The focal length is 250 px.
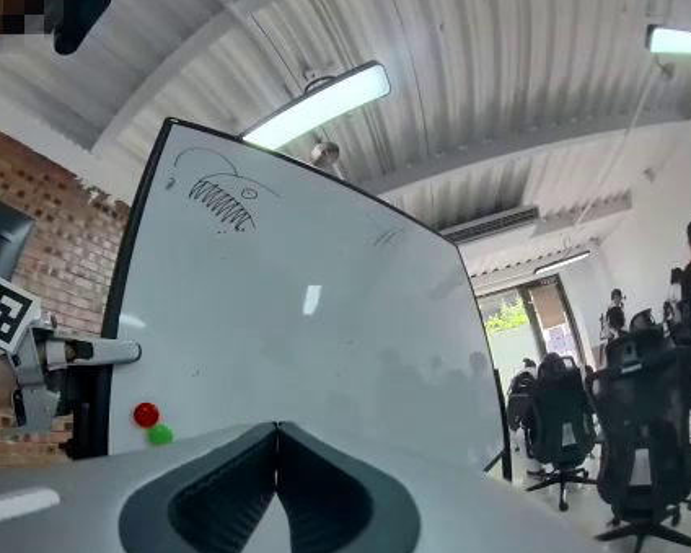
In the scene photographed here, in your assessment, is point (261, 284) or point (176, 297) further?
point (261, 284)

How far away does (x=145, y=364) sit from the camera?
0.205 meters

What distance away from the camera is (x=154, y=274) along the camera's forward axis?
248mm

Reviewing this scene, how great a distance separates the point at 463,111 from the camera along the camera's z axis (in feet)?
5.073

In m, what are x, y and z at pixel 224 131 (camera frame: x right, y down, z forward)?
(-0.724, -0.953, 1.348)

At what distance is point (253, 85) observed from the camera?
3.844 feet

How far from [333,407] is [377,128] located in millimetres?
1760

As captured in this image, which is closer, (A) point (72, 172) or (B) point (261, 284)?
(B) point (261, 284)

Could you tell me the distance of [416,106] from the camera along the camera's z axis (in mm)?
1492

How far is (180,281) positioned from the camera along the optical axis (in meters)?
0.267

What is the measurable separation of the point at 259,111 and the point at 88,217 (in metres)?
1.184

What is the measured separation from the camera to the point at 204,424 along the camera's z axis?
8.63 inches

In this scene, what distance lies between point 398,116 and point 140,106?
1538 millimetres

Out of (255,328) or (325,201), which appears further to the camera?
(325,201)

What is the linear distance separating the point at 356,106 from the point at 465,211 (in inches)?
71.54

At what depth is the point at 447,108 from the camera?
59.94 inches

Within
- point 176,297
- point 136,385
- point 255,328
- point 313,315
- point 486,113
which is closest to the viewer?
point 136,385

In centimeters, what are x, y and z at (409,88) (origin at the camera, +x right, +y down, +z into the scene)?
(43.9, -114.8, 137.6)

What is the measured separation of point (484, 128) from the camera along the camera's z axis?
5.480 feet

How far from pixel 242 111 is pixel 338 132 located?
2.071 ft

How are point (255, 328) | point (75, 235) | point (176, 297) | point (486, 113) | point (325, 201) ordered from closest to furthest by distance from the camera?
1. point (176, 297)
2. point (255, 328)
3. point (325, 201)
4. point (75, 235)
5. point (486, 113)

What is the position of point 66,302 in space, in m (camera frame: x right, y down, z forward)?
(-1.289, 0.086, 0.695)

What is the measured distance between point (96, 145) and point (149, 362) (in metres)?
1.690
